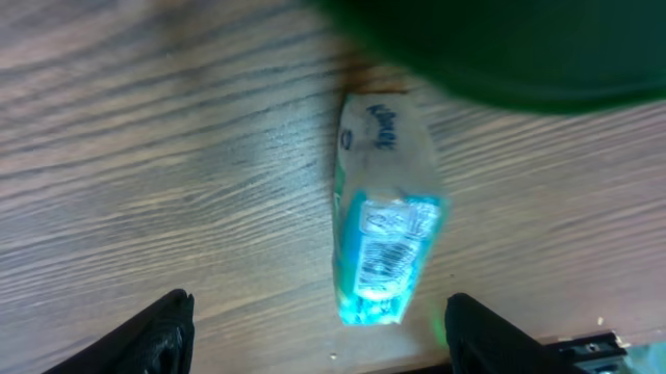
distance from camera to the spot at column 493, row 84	12.1 cm.
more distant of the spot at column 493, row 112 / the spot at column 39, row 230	The spot at column 39, row 230.
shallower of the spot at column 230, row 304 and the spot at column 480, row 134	The spot at column 480, row 134.
